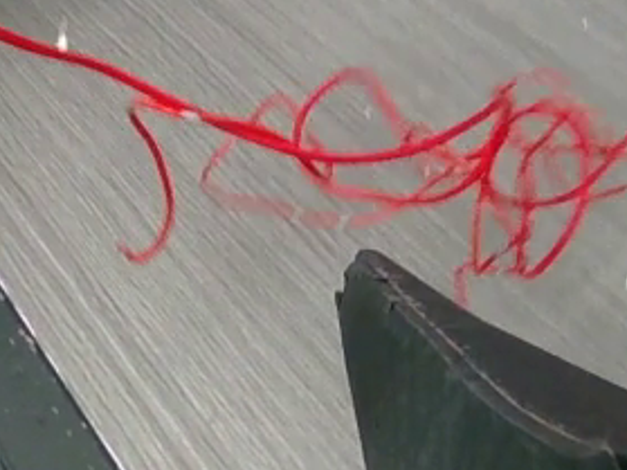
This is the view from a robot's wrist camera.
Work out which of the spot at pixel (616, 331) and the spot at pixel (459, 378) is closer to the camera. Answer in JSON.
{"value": "spot at pixel (459, 378)"}

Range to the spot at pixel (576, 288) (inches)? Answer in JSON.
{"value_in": 12.6}

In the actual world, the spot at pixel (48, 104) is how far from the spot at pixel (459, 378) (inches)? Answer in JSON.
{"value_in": 14.2}

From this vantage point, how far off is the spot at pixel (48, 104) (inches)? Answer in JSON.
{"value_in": 16.4}

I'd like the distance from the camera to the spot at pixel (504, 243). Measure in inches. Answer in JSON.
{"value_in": 13.0}

